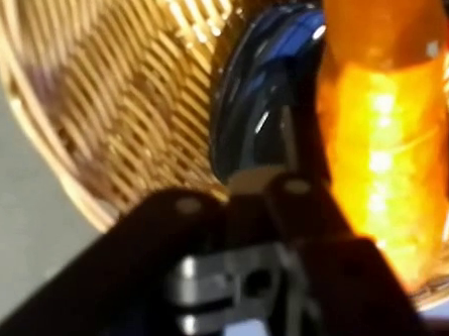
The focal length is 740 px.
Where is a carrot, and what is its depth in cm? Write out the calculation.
Pixel: (383, 112)
Edge pixels: (325, 14), (442, 7)
Size in the image = √((442 − 325)² + (14 − 7)²) = 117 px
Physical size ≈ 2.4 cm
Depth = focal length × physical size ÷ size in the image = 740 × 2.4 ÷ 117 = 15.2 cm
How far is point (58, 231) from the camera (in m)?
0.408
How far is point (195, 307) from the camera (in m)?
0.116
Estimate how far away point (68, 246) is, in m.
0.417
